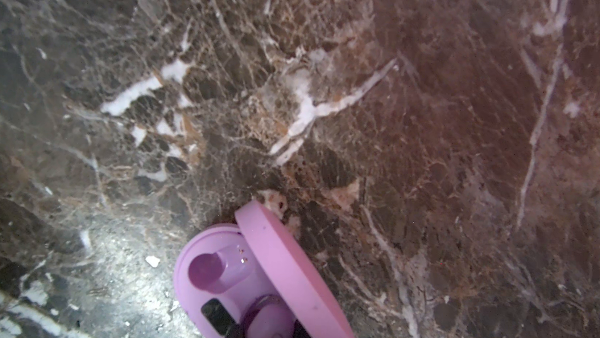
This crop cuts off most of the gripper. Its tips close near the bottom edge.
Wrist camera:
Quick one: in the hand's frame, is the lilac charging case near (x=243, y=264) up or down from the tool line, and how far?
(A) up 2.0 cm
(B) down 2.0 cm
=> (A)
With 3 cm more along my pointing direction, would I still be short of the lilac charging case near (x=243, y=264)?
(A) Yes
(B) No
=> (B)
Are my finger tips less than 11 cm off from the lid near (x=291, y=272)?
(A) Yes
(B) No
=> (A)
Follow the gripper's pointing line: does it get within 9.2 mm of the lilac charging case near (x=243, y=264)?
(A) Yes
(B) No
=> (B)
